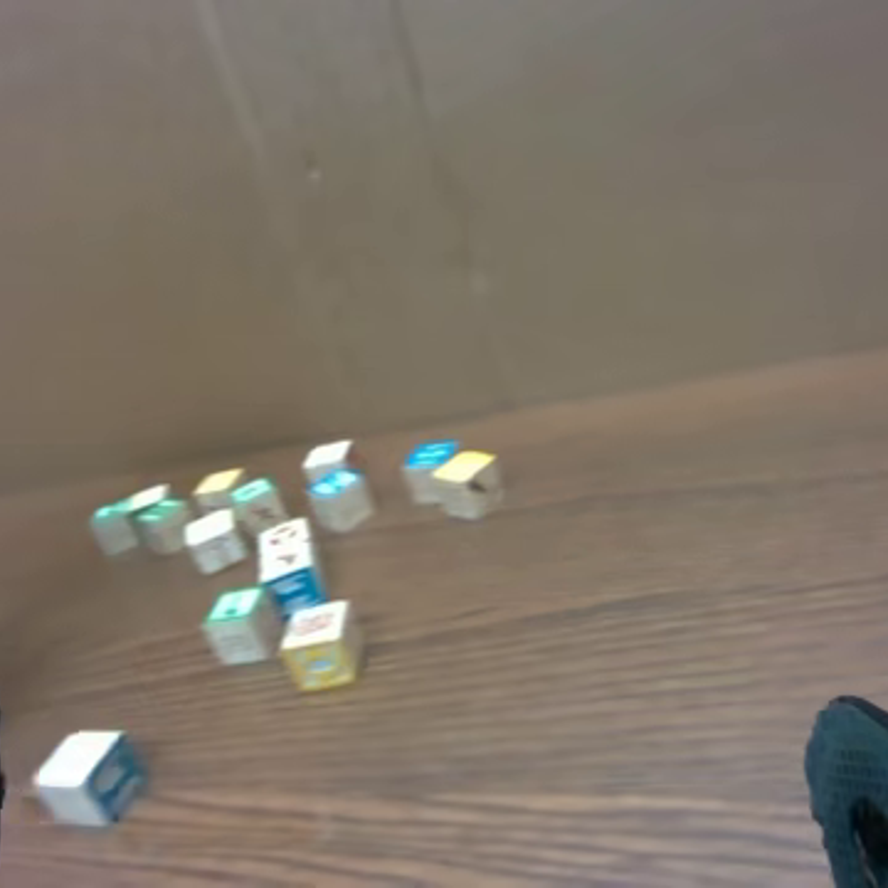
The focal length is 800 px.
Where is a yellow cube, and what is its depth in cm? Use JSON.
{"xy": [213, 494], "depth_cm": 60.5}
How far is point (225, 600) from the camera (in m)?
0.459
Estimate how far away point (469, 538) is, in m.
0.493
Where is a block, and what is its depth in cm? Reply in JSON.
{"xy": [92, 773], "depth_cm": 36.0}
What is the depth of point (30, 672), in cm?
51.2
